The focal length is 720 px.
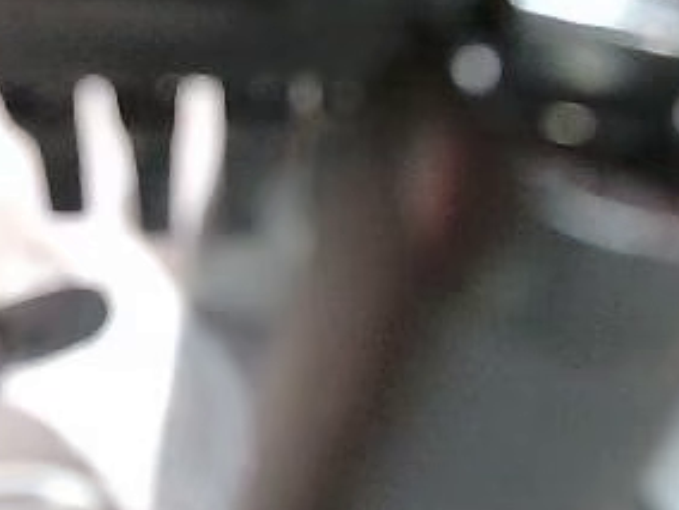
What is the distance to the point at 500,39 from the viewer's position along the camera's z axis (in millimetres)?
53

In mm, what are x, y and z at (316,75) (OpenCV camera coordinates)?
(-2, -15, 62)

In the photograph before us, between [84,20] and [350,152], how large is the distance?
0.02 meters

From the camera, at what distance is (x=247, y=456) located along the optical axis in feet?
0.27

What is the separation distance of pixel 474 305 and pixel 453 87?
0.61 inches

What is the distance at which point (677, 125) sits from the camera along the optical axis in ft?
0.17

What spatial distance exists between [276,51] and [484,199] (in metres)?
0.02

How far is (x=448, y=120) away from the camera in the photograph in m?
0.05

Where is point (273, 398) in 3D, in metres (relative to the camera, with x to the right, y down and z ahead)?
(-0.007, 0.015, 0.074)

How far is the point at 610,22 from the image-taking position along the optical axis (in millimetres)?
52

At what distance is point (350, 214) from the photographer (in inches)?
2.45

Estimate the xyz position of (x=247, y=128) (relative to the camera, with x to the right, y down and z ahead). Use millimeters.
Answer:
(-19, -25, 146)

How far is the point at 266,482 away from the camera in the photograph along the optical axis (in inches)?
3.00

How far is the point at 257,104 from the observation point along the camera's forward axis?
0.452ft

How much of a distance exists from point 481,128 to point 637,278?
0.01m

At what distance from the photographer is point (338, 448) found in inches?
2.45
